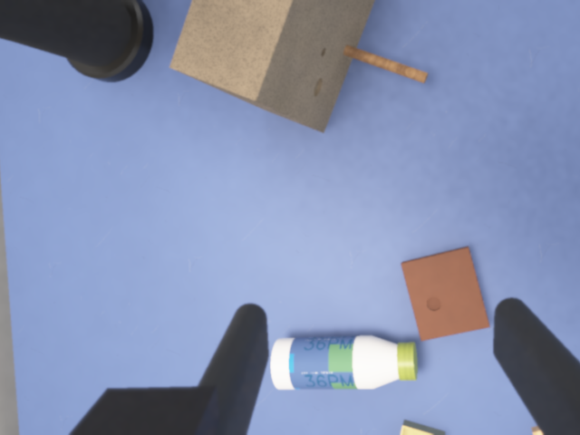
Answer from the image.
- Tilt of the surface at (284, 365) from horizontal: 12°
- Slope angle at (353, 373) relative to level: 9°
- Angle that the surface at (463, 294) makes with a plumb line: 90°
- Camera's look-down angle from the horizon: 71°
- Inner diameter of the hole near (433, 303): 0.01 meters
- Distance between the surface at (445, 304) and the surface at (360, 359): 0.08 meters
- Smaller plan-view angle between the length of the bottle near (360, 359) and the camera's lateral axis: 5°
